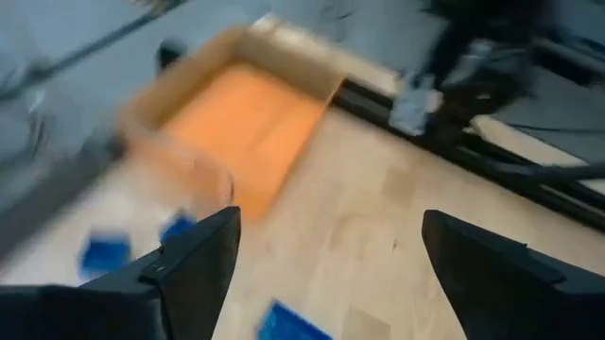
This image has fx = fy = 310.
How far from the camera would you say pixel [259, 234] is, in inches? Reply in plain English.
The z-distance from the camera to pixel [259, 234] is 13.2 inches.

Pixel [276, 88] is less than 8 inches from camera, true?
Nope

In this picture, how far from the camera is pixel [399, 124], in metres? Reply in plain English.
Looking through the camera, pixel [399, 124] is about 0.482 metres away.

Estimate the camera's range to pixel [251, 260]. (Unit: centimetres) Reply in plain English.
Pixel [251, 260] lies at roughly 31.6 centimetres from the camera.

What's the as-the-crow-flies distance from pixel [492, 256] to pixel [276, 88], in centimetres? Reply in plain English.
The straight-line distance between pixel [492, 256] and pixel [276, 88] is 44.1 centimetres.

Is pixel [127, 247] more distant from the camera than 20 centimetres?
Yep

